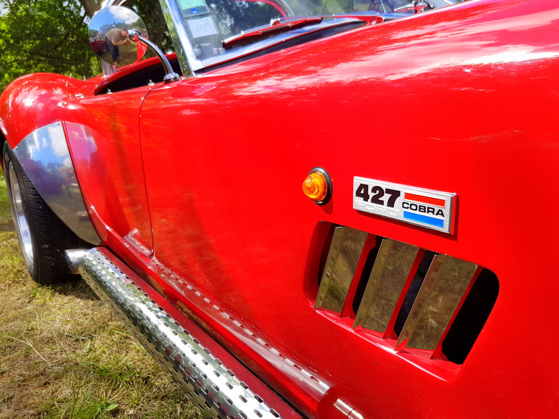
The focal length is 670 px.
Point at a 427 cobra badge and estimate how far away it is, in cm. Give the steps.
Pixel: (405, 204)
Endpoints: (353, 190), (454, 215)
Span in the image = sqrt((454 - 353)**2 + (215 - 190)**2) = 104 px
Real span ~ 13.0 cm
Depth = focal length * real span / span in the image = 670 * 13.0 / 104 = 83.8 cm
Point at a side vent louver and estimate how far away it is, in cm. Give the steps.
Pixel: (406, 293)
Endpoints: (324, 266), (485, 320)
Span in the image = sqrt((485 - 324)**2 + (320 - 266)**2) = 170 px
Real span ~ 22.8 cm
Depth = focal length * real span / span in the image = 670 * 22.8 / 170 = 89.9 cm
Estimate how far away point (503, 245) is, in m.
0.78
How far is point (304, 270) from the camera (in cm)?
96.6
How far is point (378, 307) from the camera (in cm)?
90.7
